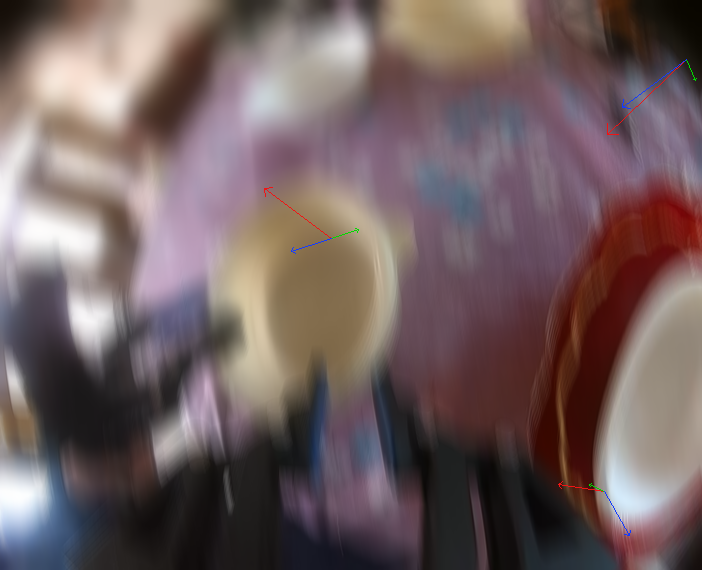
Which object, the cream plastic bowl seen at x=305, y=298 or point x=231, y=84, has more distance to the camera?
point x=231, y=84
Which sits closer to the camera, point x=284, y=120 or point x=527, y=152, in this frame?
point x=527, y=152
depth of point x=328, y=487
approx. 15.3 cm
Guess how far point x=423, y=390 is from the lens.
approx. 14.5 cm
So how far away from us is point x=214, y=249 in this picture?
approx. 28.1 cm
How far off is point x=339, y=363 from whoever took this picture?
approx. 16.0 cm
